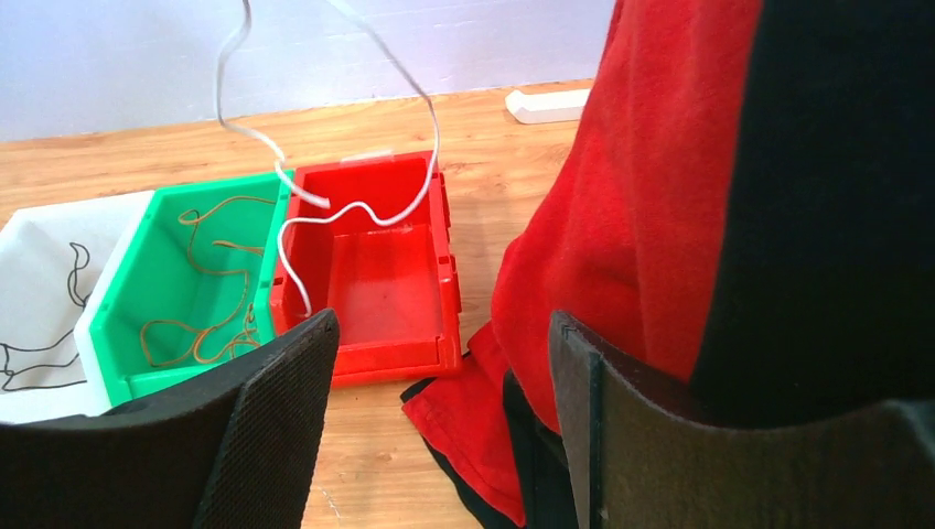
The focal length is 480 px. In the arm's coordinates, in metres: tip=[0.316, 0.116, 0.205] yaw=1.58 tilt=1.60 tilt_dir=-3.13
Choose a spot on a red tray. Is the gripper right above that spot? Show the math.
Red tray: at (378, 272)
Where the gripper would land: (486, 494)
Error right in the picture ≈ -0.089 m
Error up in the picture ≈ 0.184 m
Picture right, in the arm's axes = (cos(yaw), sin(yaw)) = (cos(1.58), sin(1.58)) = (-0.009, 1.000)
Picture up, in the arm's axes = (-sin(yaw), cos(yaw)) = (-1.000, -0.009)
Move = error right × picture right + error up × picture up = -0.089 × (-0.009, 1.000) + 0.184 × (-1.000, -0.009) = (-0.183, -0.091) m
New position = tip + move = (0.316, 0.116) + (-0.183, -0.091) = (0.133, 0.025) m
Distance to move = √((-0.183)² + (-0.091)²) = 0.204 m
Lined up (within 0.02 m)? 0.204 ≥ 0.02, so no
